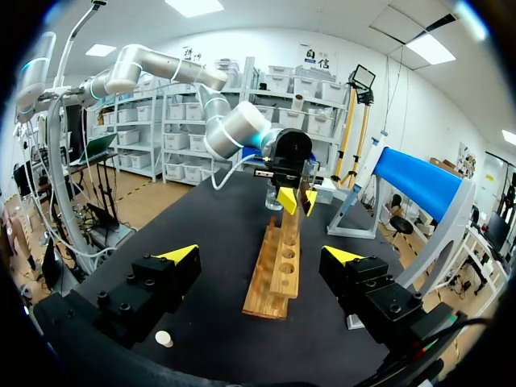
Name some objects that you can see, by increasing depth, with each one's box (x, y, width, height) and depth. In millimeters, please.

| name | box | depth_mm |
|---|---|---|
| black stool | [389, 216, 25, 35] | 1305 |
| white plastic storage bin | [320, 81, 26, 23] | 1547 |
| white plastic storage bin | [293, 76, 25, 22] | 1613 |
| white plastic storage bin | [268, 65, 25, 12] | 1639 |
| white plastic storage bin | [214, 60, 25, 13] | 1651 |
| white plastic storage bin | [278, 108, 28, 22] | 1682 |
| white plastic storage bin | [266, 74, 25, 19] | 1702 |
| white plastic storage bin | [307, 114, 27, 23] | 1706 |
| white plastic storage bin | [256, 106, 19, 16] | 1781 |
| white plastic storage bin | [185, 103, 18, 17] | 1896 |
| white plastic storage bin | [169, 103, 16, 17] | 1962 |
| white plastic storage bin | [118, 109, 20, 14] | 2033 |
| white plastic storage bin | [189, 134, 17, 18] | 2039 |
| white plastic storage bin | [164, 132, 25, 18] | 2045 |
| white plastic storage bin | [118, 129, 21, 16] | 2224 |
| white plastic storage bin | [119, 152, 13, 15] | 2384 |
| white plastic storage bin | [131, 152, 20, 17] | 2412 |

